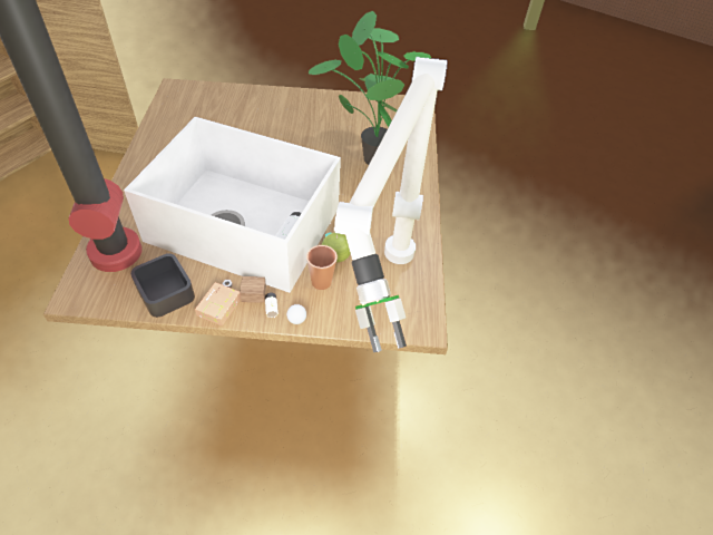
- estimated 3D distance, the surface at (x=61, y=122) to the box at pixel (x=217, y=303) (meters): 0.5
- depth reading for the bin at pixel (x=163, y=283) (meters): 1.3
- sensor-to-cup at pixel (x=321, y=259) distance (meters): 1.3
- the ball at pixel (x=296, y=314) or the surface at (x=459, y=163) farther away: surface at (x=459, y=163)
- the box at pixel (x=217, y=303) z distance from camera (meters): 1.2
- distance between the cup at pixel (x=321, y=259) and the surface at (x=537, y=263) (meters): 1.2
